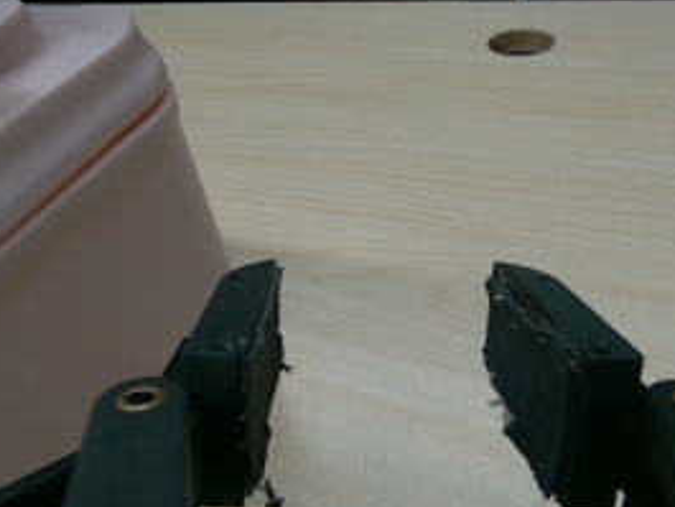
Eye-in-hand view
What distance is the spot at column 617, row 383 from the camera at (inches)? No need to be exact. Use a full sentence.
The z-distance from the camera to the spot at column 617, row 383 is 3 in.
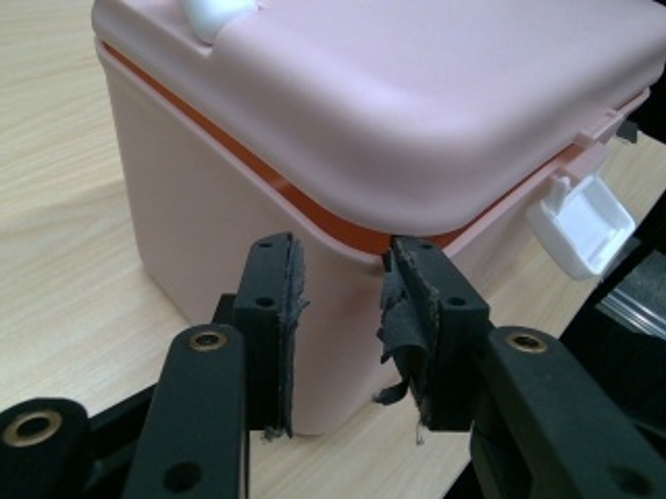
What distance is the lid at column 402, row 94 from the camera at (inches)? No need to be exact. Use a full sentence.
The z-distance from the camera to the lid at column 402, row 94 is 4 in.
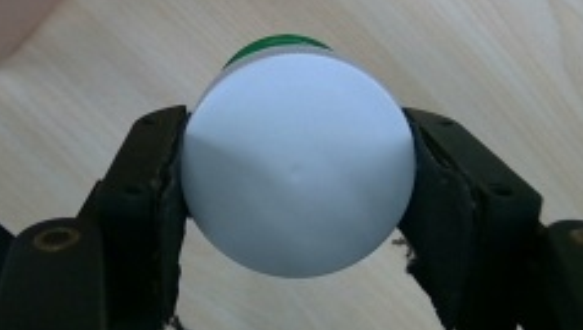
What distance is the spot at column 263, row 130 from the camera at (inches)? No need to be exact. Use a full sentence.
The z-distance from the camera to the spot at column 263, row 130 is 3 in.
